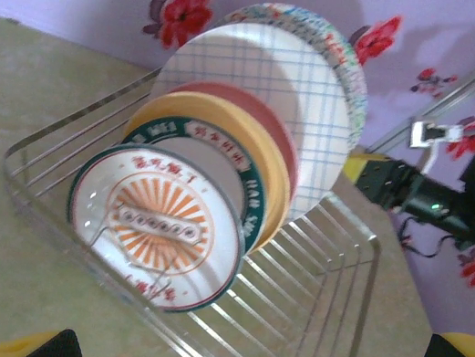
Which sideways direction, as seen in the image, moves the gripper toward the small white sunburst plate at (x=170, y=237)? left
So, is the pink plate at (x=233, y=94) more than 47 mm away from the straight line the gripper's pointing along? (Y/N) N
